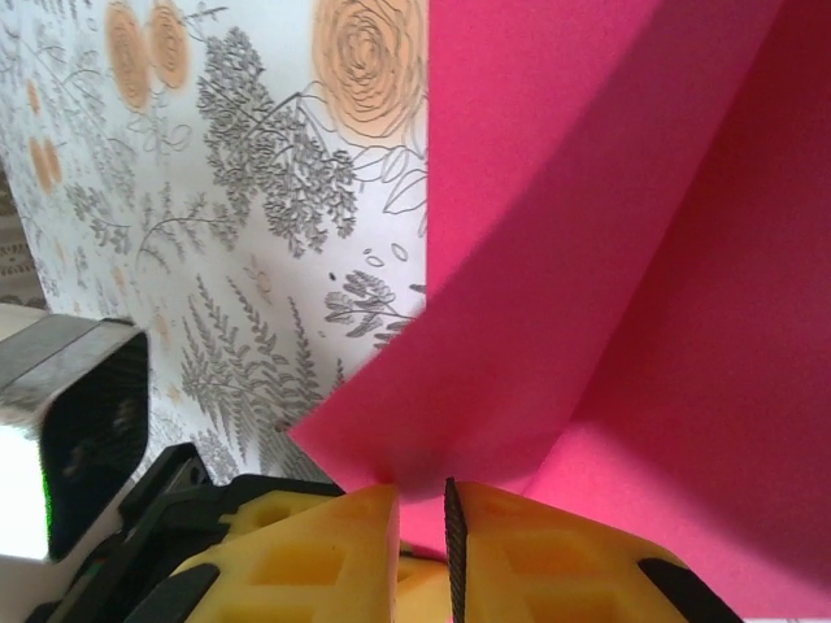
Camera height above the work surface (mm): 85
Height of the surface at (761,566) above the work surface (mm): 0
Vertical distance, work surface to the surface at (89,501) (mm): 71
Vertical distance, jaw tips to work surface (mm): 32
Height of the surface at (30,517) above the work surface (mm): 82
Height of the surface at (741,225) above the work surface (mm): 0
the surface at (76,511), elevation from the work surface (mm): 74
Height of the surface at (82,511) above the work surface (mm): 73
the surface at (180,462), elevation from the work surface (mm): 37
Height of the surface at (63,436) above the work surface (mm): 73
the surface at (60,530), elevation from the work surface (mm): 78
